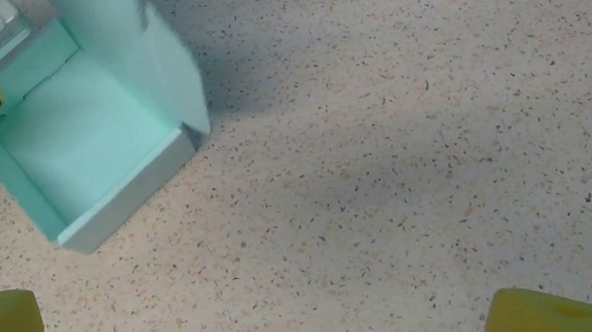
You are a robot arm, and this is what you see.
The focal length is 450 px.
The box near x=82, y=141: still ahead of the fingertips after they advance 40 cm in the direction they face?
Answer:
No
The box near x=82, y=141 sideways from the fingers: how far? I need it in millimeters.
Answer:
Approximately 133 mm left.
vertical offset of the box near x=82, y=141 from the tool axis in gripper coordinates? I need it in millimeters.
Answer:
The gripper should go 75 mm down.
